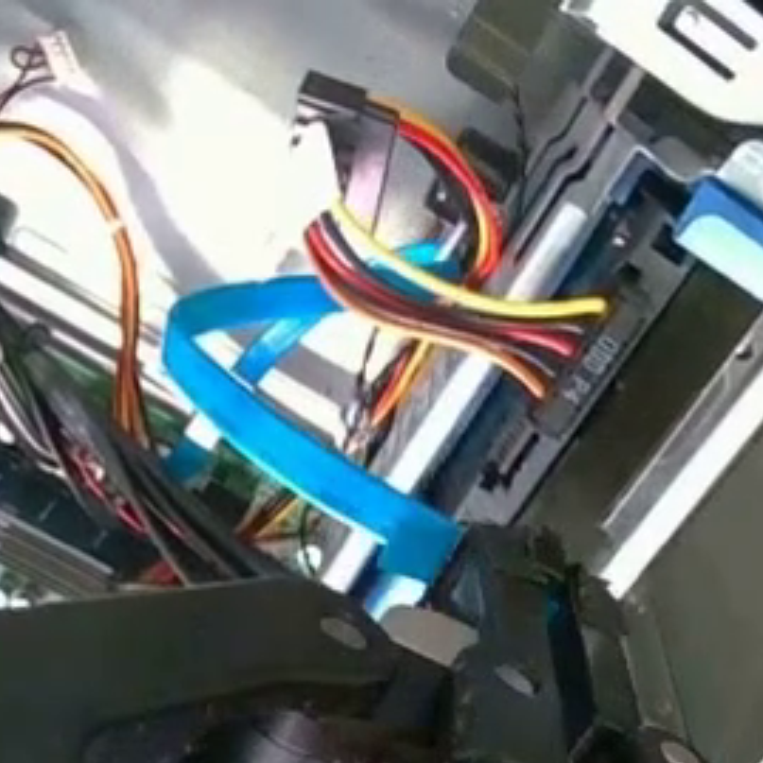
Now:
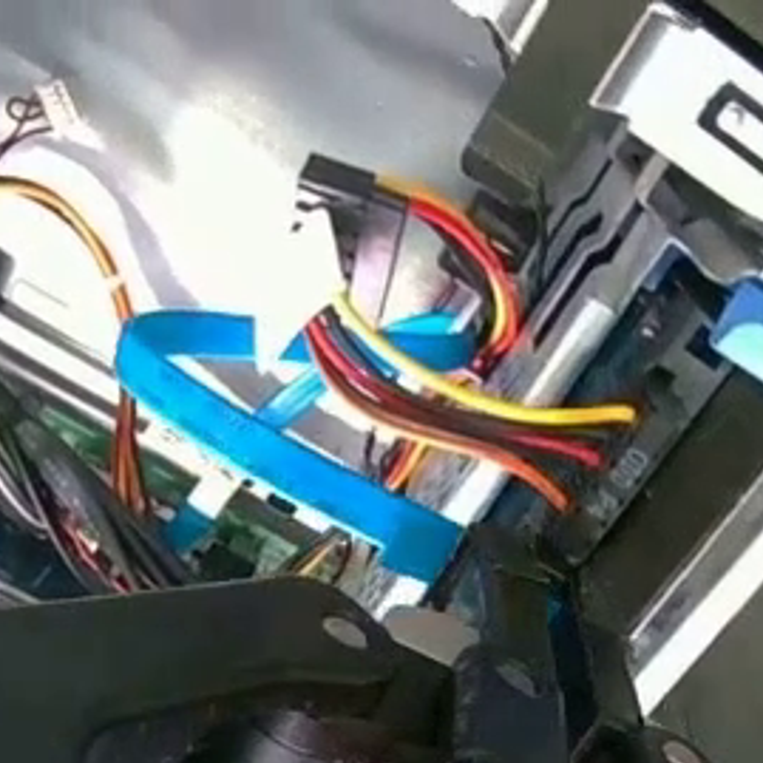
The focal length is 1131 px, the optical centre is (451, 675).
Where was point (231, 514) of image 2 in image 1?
[225, 452]
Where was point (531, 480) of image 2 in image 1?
[513, 370]
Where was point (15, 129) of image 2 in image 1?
[19, 76]
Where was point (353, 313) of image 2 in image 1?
[350, 219]
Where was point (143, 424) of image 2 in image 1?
[142, 364]
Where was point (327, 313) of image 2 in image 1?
[325, 218]
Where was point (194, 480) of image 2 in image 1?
[189, 418]
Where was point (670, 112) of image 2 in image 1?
[633, 18]
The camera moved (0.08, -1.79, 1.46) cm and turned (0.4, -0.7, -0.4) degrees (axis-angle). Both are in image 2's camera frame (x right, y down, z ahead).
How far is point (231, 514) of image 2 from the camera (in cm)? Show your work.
Same point in image 1: (225, 452)
Lens distortion: small
Corrected for the turn = (225, 452) rotated by (-0.4, 0.7, 0.4) degrees = (241, 459)
Parallax in y = 459 − 514 = -55 px
Pixels from centre = 459 − 675 = -216 px
Depth = (focal length × move down − pixels from centre × move ahead) ÷ parallax = (1131 × (-1.79) − (-216) × 1.46) ÷ (-55) = (-2024.49 − (-315.36)) ÷ (-55) = -1709.13 ÷ (-55) = 31.1 cm
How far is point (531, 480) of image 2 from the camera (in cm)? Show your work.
Same point in image 1: (513, 370)
Lens distortion: small
Corrected for the turn = (513, 370) rotated by (-0.4, 0.7, 0.4) degrees = (529, 379)
Parallax in y = 379 − 480 = -101 px
Pixels from centre = 379 − 675 = -296 px
Depth = (focal length × move down − pixels from centre × move ahead) ÷ parallax = (1131 × (-1.79) − (-296) × 1.46) ÷ (-101) = (-2024.49 − (-432.16)) ÷ (-101) = -1592.33 ÷ (-101) = 15.8 cm
